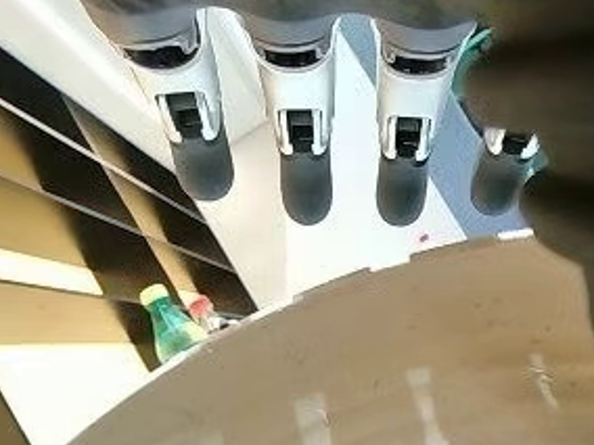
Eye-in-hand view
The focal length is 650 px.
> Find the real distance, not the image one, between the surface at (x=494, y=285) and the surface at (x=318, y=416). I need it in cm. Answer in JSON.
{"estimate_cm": 4}
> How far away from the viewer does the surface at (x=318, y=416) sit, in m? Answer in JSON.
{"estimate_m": 0.13}
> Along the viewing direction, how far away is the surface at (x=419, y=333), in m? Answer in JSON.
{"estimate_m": 0.13}
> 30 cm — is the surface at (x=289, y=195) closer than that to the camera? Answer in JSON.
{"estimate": true}
